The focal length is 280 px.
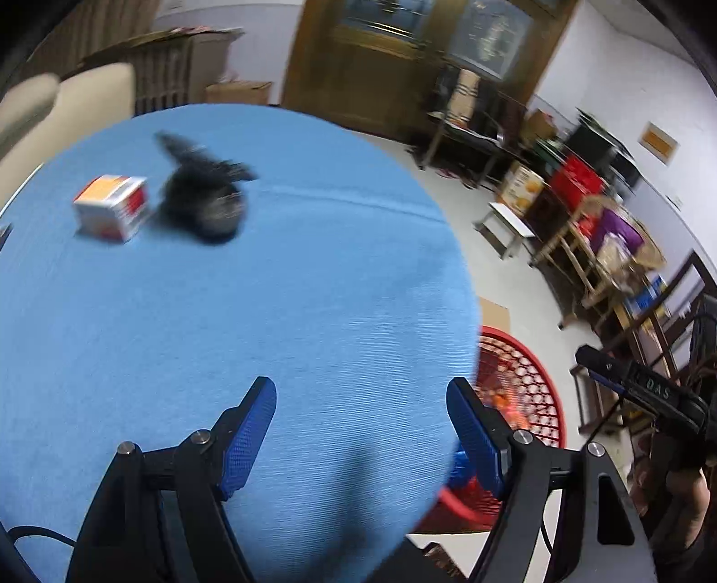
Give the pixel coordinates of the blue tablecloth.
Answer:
(224, 315)

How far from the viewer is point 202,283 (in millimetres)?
202

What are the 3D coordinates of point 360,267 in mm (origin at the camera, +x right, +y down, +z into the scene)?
(1, -22, 259)

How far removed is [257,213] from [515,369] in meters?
0.384

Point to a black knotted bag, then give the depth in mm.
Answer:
(201,201), 206 mm

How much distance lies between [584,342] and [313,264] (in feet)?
6.231

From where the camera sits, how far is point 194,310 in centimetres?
18.5

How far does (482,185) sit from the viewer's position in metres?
2.312

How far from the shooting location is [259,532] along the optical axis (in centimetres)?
10.7

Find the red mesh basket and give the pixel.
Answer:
(537,392)

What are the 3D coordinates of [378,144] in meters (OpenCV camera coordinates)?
(0.171, -1.294, 2.204)

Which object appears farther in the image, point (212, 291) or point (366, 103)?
point (366, 103)

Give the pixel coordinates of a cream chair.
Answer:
[65,102]

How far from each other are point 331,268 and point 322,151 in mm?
264

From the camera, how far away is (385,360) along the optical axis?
20.4 cm

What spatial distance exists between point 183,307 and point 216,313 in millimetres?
29

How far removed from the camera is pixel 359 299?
0.234 meters

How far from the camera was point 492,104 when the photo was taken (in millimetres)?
1946

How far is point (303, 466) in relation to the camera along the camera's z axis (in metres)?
0.142

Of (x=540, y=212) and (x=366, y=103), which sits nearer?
(x=540, y=212)

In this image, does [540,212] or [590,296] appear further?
[540,212]
